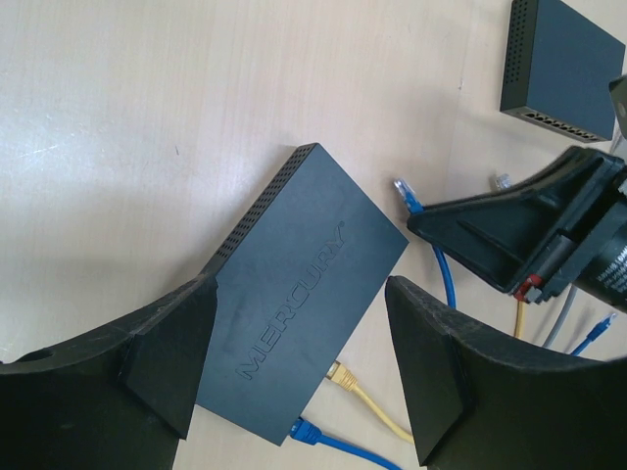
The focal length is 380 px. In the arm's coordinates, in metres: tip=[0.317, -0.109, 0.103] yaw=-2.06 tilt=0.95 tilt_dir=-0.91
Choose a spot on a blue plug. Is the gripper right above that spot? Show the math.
Blue plug: pixel (306, 431)
Going straight down, the gripper lands at: (243, 264)
Error right in the image: about 0.047 m
Error up in the image: about -0.116 m
Image right, in the arm's axes = (cos(yaw), sin(yaw)) = (cos(-2.06), sin(-2.06)) = (-0.470, -0.883)
Image up, in the arm's axes = (-sin(yaw), cos(yaw)) = (0.883, -0.470)
Move = error right * image right + error up * image up = 0.047 * (-0.470, -0.883) + (-0.116) * (0.883, -0.470) = (-0.125, 0.013) m
Target = tip + move = (0.317, -0.109) + (-0.125, 0.013) = (0.192, -0.096) m
Distance to move = sqrt((-0.125)^2 + 0.013^2) = 0.126 m
Lined up (within 0.02 m)? 0.126 >= 0.02, so no
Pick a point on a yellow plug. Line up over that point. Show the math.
Yellow plug: pixel (343, 374)
Going straight down, the gripper lands at: (243, 264)
Error right in the image: about 0.074 m
Error up in the image: about -0.081 m
Image right, in the arm's axes = (cos(yaw), sin(yaw)) = (cos(-2.06), sin(-2.06)) = (-0.470, -0.883)
Image up, in the arm's axes = (-sin(yaw), cos(yaw)) = (0.883, -0.470)
Move = error right * image right + error up * image up = 0.074 * (-0.470, -0.883) + (-0.081) * (0.883, -0.470) = (-0.106, -0.027) m
Target = tip + move = (0.317, -0.109) + (-0.106, -0.027) = (0.211, -0.136) m
Distance to move = sqrt((-0.106)^2 + (-0.027)^2) = 0.109 m
Lined up already (within 0.02 m)? 0.109 >= 0.02, so no
